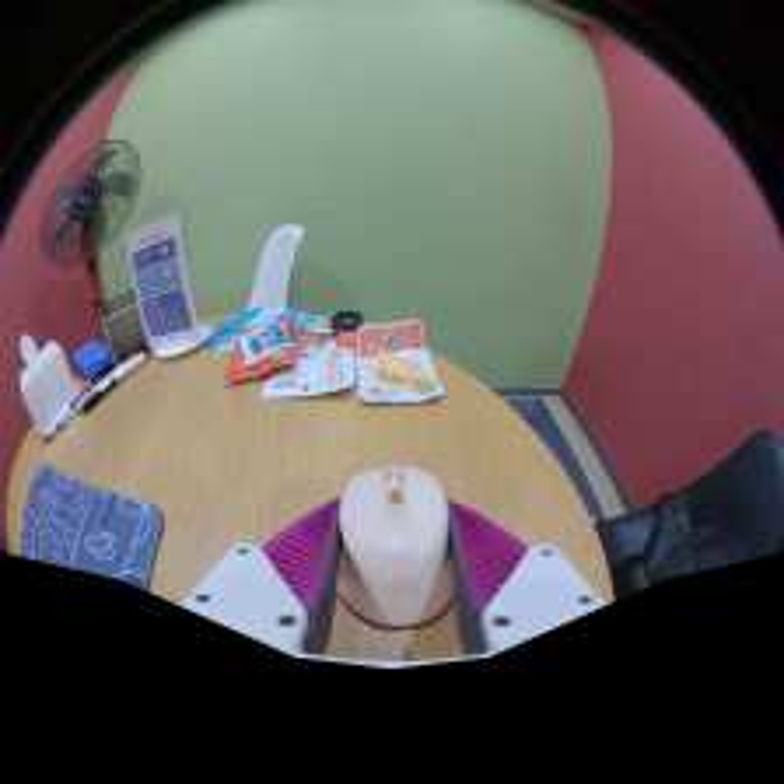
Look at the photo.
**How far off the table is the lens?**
191 mm.

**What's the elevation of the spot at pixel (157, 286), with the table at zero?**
107 mm.

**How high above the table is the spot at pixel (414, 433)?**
0 mm.

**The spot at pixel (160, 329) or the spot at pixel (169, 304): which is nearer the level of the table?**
The spot at pixel (160, 329).

